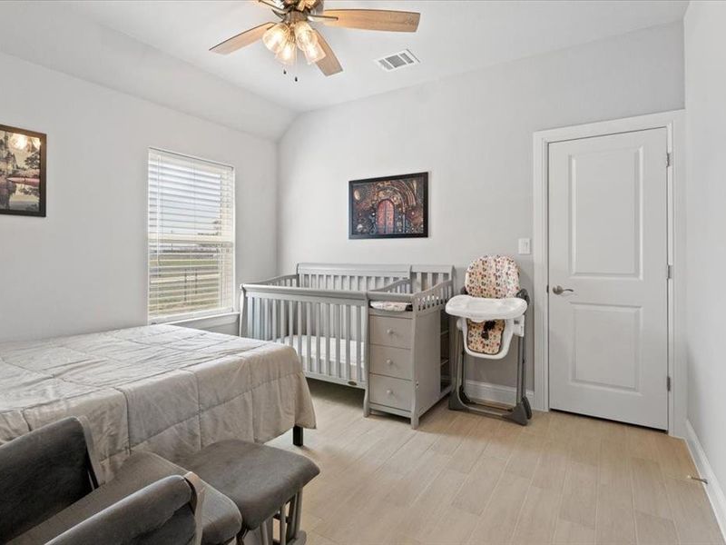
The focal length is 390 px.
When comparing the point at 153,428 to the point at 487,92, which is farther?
the point at 487,92

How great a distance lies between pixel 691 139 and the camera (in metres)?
2.43

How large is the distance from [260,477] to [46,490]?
24.7 inches

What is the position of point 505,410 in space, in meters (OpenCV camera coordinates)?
(1.07, 1.03, 2.97)

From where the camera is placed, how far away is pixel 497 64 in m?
3.09

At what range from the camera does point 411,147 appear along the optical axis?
11.4 ft

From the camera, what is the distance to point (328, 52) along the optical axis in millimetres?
2285

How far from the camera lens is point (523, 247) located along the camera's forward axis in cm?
301

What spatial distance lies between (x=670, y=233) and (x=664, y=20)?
1.35m

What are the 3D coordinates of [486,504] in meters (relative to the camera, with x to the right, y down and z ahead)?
(0.58, 1.09, 1.85)

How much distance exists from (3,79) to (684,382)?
15.3ft

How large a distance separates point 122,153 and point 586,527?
3665 millimetres

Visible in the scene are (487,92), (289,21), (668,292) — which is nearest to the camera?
(289,21)

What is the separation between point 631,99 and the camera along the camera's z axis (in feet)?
8.84

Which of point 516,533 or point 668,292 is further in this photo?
point 668,292

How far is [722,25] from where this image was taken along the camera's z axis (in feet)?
5.79

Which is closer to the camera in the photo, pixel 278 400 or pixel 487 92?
pixel 278 400

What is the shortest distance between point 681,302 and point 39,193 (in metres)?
4.20

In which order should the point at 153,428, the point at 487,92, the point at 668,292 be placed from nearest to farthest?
the point at 153,428, the point at 668,292, the point at 487,92

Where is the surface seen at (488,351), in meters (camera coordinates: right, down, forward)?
(0.88, 0.55, 2.77)

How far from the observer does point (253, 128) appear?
393cm

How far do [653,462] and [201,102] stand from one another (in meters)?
4.10

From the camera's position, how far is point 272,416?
2.11 m
